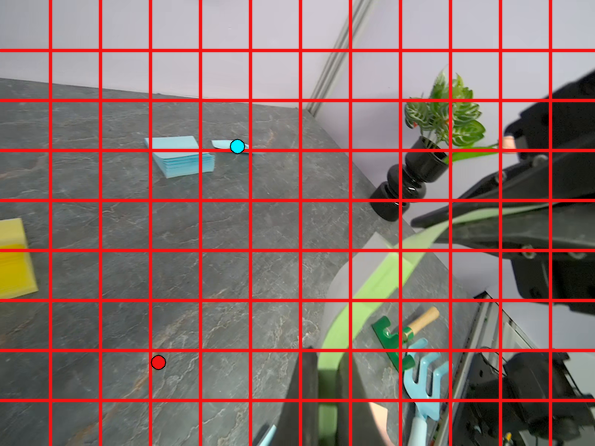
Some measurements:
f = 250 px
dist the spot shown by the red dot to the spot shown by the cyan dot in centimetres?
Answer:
Roughly 35.6 cm.
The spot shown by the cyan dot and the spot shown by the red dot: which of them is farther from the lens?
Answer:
Farther: the spot shown by the cyan dot
